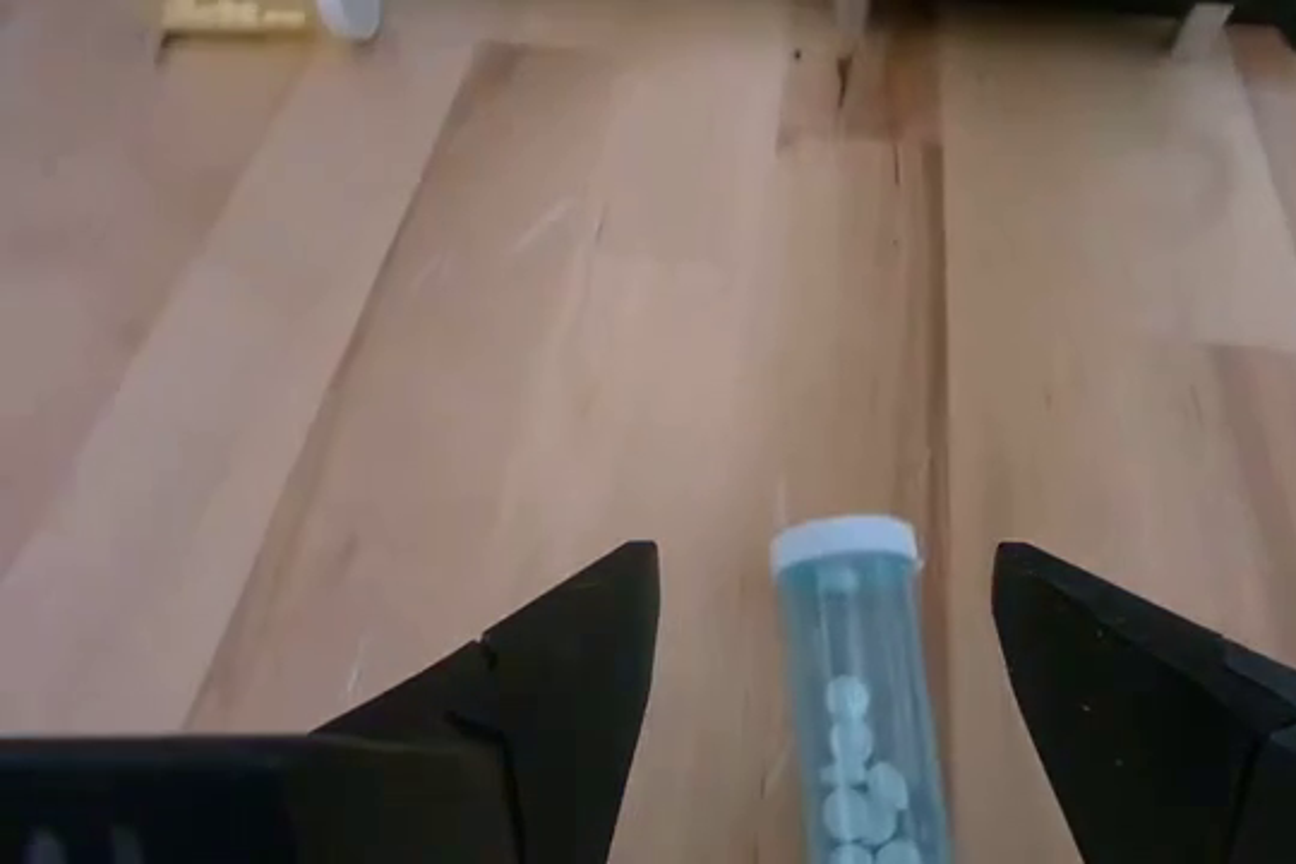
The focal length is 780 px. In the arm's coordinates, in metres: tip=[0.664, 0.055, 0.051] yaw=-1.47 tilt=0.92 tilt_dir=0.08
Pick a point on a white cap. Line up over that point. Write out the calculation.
White cap: pixel (867, 531)
Going straight down, the gripper lands at: (820, 637)
Gap right in the image ≈ 0.008 m
Gap up in the image ≈ 0.015 m
Image right, in the arm's axes = (cos(yaw), sin(yaw)) = (cos(-1.47), sin(-1.47)) = (0.101, -0.995)
Image up, in the arm's axes = (-sin(yaw), cos(yaw)) = (0.995, 0.101)
Move = gap right · image right + gap up · image up = 0.008 · (0.101, -0.995) + 0.015 · (0.995, 0.101) = (0.016, -0.006) m
Goal = tip + move = (0.664, 0.055) + (0.016, -0.006) = (0.680, 0.049) m
Length of the move = √(0.016² + (-0.006)²) = 0.017 m
Already lined up (within 0.02 m)? 0.017 < 0.02, so yes
